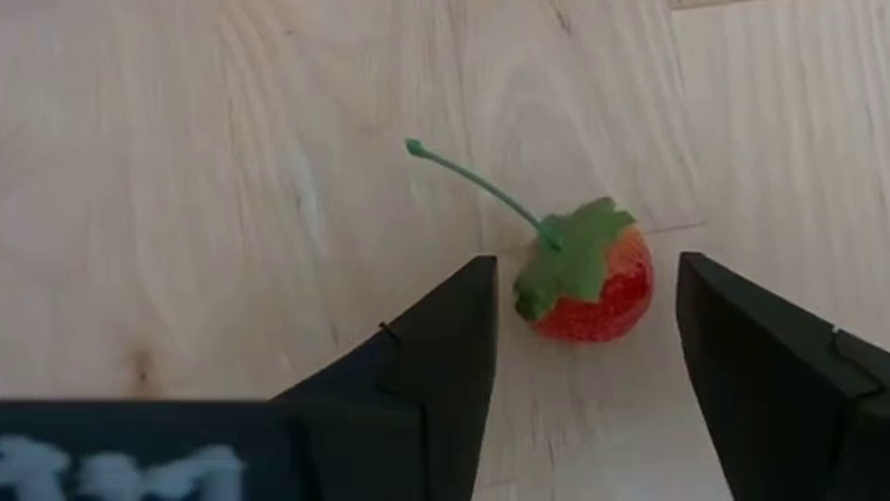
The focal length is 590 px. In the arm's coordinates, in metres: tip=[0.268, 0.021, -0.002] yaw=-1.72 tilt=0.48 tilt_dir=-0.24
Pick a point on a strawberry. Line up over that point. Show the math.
Strawberry: pixel (585, 284)
Going straight down, the gripper lands at: (585, 278)
Error right in the picture ≈ -0.001 m
Error up in the picture ≈ -0.001 m
Picture right, in the arm's axes = (cos(yaw), sin(yaw)) = (cos(-1.72), sin(-1.72)) = (-0.149, -0.989)
Picture up, in the arm's axes = (-sin(yaw), cos(yaw)) = (0.989, -0.149)
Move = error right × picture right + error up × picture up = -0.001 × (-0.149, -0.989) + (-0.001) × (0.989, -0.149) = (-0.001, 0.001) m
Target = tip + move = (0.268, 0.021) + (-0.001, 0.001) = (0.267, 0.022) m
Distance to move = √((-0.001)² + 0.001²) = 0.001 m
Already lined up (within 0.02 m)? 0.001 < 0.02, so yes
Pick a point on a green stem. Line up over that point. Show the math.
Green stem: pixel (415, 149)
Going straight down, the gripper lands at: (585, 278)
Error right in the picture ≈ -0.033 m
Error up in the picture ≈ 0.024 m
Picture right, in the arm's axes = (cos(yaw), sin(yaw)) = (cos(-1.72), sin(-1.72)) = (-0.149, -0.989)
Picture up, in the arm's axes = (-sin(yaw), cos(yaw)) = (0.989, -0.149)
Move = error right × picture right + error up × picture up = -0.033 × (-0.149, -0.989) + 0.024 × (0.989, -0.149) = (0.029, 0.029) m
Target = tip + move = (0.268, 0.021) + (0.029, 0.029) = (0.297, 0.050) m
Distance to move = √(0.029² + 0.029²) = 0.041 m
Already lined up (within 0.02 m)? 0.041 ≥ 0.02, so no
